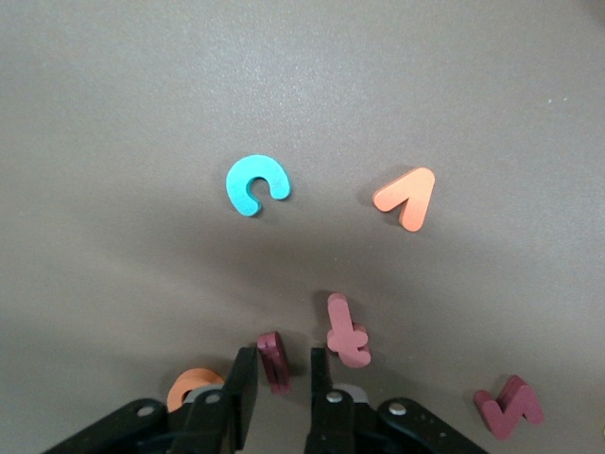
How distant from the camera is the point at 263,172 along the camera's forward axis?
5.67 inches

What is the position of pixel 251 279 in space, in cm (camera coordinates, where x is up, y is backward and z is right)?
(-2.1, -15.9, -2.3)

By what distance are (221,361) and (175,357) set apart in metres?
0.02

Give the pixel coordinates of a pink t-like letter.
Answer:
[347,331]

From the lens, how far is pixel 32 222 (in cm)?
15.3

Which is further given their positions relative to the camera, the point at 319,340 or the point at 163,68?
the point at 319,340

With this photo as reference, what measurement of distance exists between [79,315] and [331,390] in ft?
0.38

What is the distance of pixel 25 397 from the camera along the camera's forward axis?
0.17 m

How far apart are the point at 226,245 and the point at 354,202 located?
5.7 cm

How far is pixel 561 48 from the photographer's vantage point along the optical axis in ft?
0.47

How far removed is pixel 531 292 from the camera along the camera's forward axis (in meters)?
0.16

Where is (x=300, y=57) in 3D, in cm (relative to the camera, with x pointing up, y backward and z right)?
(6.8, -14.3, -0.2)

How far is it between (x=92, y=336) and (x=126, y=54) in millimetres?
121

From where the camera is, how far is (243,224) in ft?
0.51

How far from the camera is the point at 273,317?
162mm

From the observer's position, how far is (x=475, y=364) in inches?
6.62

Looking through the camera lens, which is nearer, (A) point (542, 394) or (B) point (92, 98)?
(B) point (92, 98)
